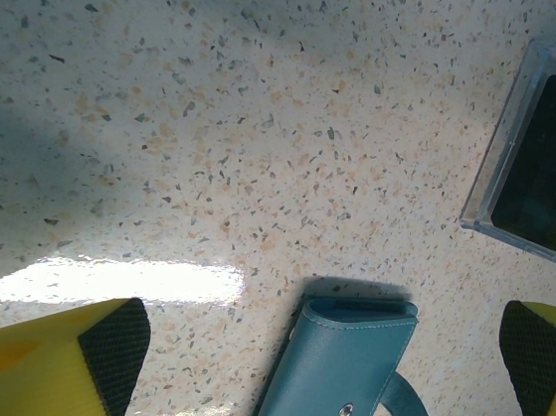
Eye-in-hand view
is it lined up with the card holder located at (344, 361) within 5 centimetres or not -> no
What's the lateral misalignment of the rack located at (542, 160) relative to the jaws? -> Roughly 11.8 centimetres right for the rack located at (542, 160).
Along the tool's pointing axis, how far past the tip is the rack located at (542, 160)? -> It's 12.4 centimetres.
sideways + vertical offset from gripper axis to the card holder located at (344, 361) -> In gripper coordinates, pointing the fingers straight at the card holder located at (344, 361) calls for a shift of 1.0 centimetres right and 8.0 centimetres down.
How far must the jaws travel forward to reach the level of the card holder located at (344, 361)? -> 5.0 centimetres or so.
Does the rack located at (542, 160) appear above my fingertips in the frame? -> Yes.
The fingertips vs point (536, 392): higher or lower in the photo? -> The fingertips are higher in the photo.
